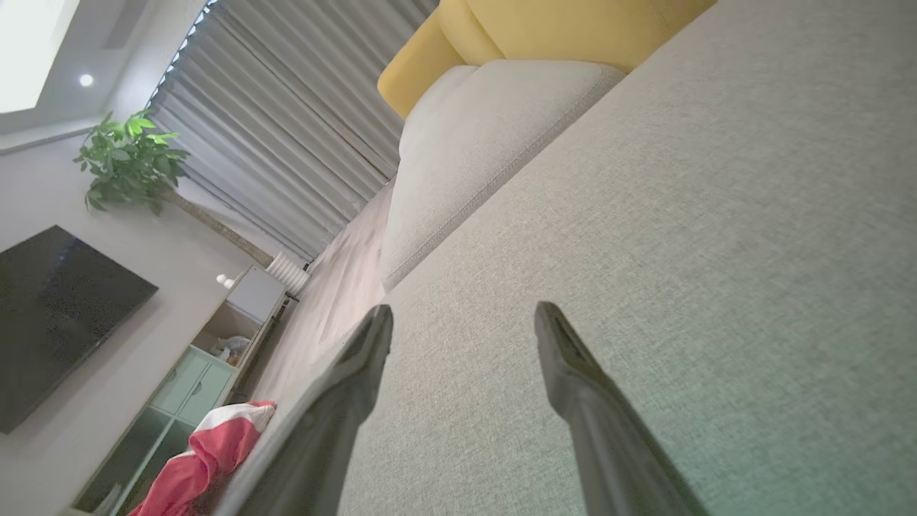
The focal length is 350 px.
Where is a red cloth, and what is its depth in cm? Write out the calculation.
Pixel: (195, 471)
Endpoints: (190, 449), (225, 479)
Span in pixels = sqrt((225 - 190)^2 + (479 - 449)^2) = 46 px
Physical span: about 6.0 cm
Depth = focal length * physical span / span in pixels = 350 * 6.0 / 46 = 45.7 cm
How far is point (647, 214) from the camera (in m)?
0.208
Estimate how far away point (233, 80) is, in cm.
308.1
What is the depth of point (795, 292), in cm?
13.4
